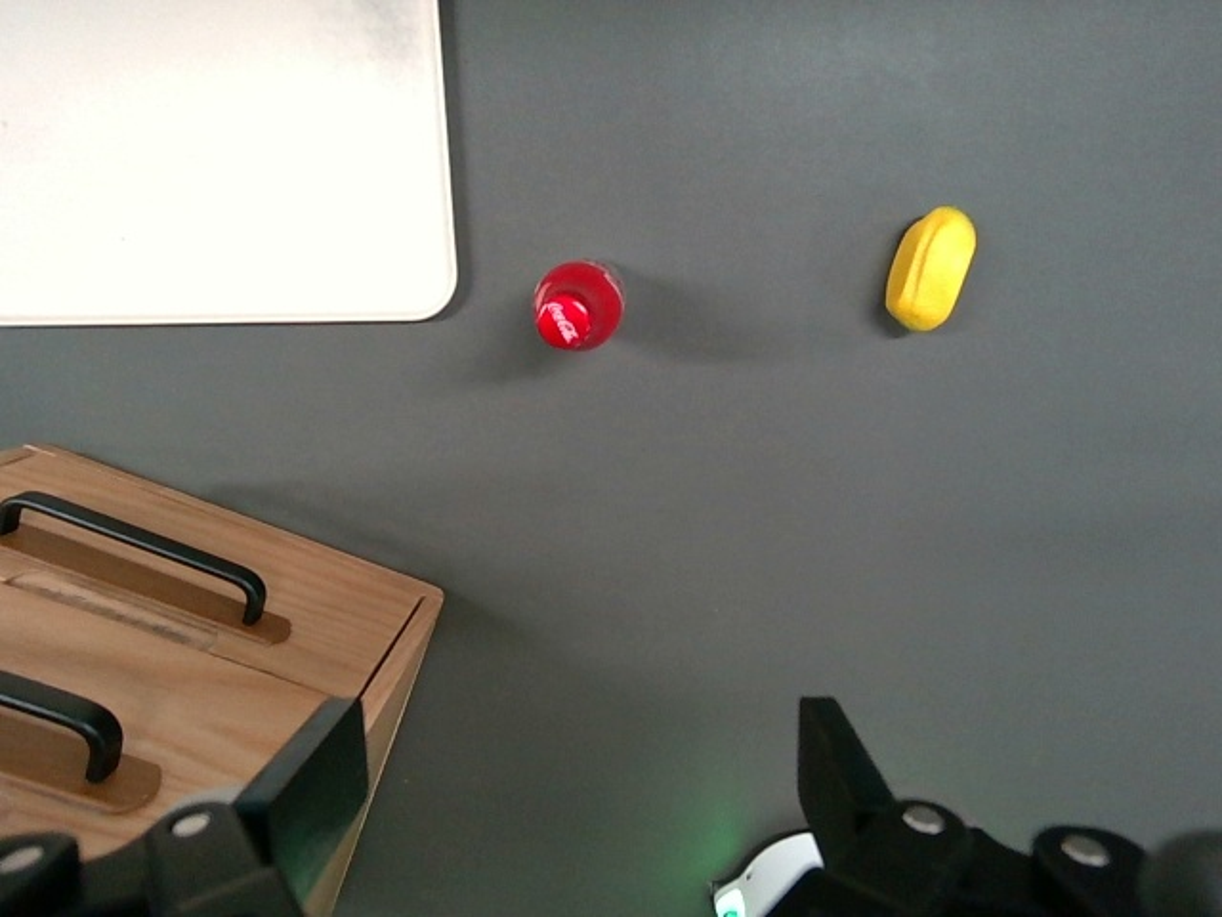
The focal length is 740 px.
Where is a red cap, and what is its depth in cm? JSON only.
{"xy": [562, 316], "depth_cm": 35.5}
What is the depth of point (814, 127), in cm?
49.7
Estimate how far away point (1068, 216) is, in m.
0.51
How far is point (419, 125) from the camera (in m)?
0.50
